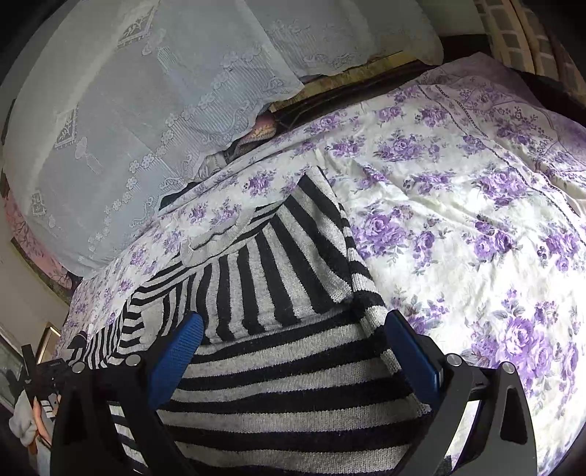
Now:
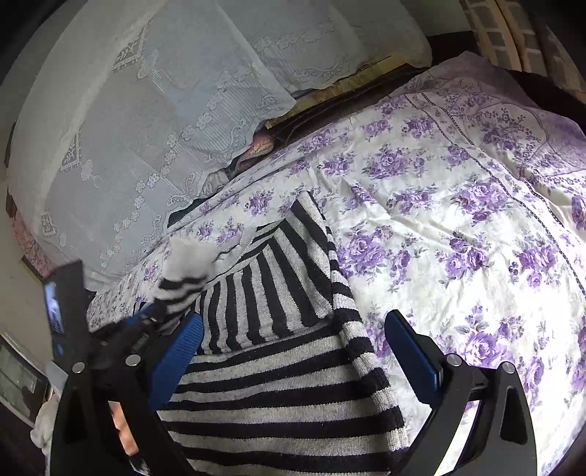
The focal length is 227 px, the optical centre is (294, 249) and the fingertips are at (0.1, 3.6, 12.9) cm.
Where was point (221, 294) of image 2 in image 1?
[212, 277]
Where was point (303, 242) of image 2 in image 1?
[312, 219]
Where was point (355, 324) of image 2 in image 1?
[380, 309]
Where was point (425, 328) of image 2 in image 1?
[459, 314]
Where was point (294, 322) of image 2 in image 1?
[302, 308]
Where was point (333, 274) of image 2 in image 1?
[350, 252]
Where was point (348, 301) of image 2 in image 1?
[369, 283]
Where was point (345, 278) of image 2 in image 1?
[362, 258]
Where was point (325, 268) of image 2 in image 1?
[340, 245]
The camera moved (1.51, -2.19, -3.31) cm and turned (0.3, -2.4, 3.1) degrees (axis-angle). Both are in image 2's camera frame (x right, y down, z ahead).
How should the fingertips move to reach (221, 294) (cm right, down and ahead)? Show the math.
In image 1: (212, 277)
Lens distortion: too large to triangulate
Estimated depth ≈ 29.7 cm
Right of the camera ≈ -10.2 cm
Down from the camera ≈ 6.2 cm
Offset = (right, down, depth) - fingertips = (-10.2, 6.2, 29.7) - (0.1, 3.6, 12.9) = (-10.3, 2.6, 16.8) cm
Between the fingers? no
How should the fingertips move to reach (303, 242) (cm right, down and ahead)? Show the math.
In image 1: (312, 219)
Lens distortion: small
Without the rotation = (312, 219) rotated by (-0.3, 2.4, -3.1) degrees = (320, 219)
Parallax in y = 219 - 242 = -23 px
Pixels from centre = 219 - 249 = -30 px
Depth = (focal length × move down - pixels from centre × move ahead) / parallax = (227 × (-2.19) - (-30) × (-3.31)) / (-23) = (-497.13 - 99.3) / (-23) = -596.43 / (-23) = 25.9 cm
Right of the camera = (x - centre x) × depth / focal length = (303 - 294) × 25.9 / 227 = 1.0 cm
Down from the camera = (y - centre y) × depth / focal length = (242 - 249) × 25.9 / 227 = -0.8 cm
Offset = (right, down, depth) - fingertips = (1.0, -0.8, 25.9) - (0.1, 3.6, 12.9) = (0.9, -4.4, 13.0) cm
Between the fingers? no
